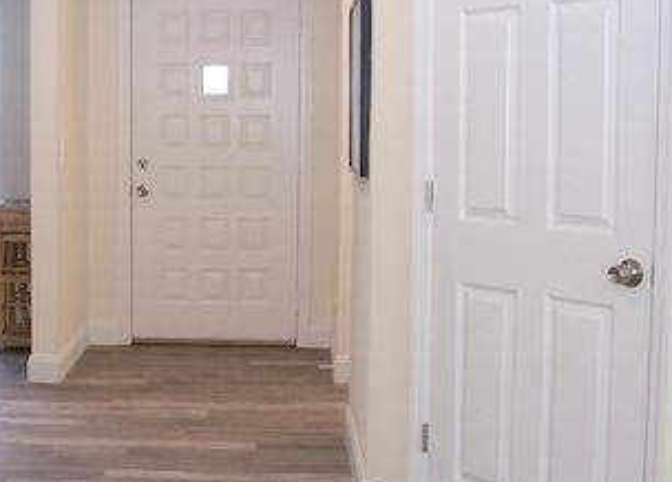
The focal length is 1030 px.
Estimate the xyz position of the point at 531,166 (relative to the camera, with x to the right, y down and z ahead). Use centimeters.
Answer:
(53, -20, 290)

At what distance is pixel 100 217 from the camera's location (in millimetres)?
5984

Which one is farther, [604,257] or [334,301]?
[334,301]

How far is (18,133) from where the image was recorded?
252 inches

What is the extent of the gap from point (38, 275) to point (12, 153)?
1.52 meters

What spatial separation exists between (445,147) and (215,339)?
3317mm

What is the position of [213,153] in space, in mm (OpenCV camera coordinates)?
(-724, -515, 6042)

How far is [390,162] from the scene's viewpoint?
3289 millimetres

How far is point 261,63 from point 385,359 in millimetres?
3032

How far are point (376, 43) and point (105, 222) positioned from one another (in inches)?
124

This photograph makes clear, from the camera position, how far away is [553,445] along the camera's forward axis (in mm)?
2921

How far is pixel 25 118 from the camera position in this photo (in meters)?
6.42

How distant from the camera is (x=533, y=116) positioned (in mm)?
2888

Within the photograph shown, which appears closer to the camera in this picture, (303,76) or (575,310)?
(575,310)

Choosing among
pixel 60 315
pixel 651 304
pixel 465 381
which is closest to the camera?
pixel 651 304

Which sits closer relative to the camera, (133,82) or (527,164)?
(527,164)

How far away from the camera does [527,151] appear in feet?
9.55

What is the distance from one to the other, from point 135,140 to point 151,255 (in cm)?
69

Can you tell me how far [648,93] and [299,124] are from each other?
355cm

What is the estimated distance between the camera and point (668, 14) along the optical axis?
2560 millimetres

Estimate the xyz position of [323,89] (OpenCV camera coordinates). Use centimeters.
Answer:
(-7, -87, 594)

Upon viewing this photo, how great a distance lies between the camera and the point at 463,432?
10.4ft

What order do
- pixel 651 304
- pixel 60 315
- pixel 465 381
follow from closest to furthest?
pixel 651 304 → pixel 465 381 → pixel 60 315
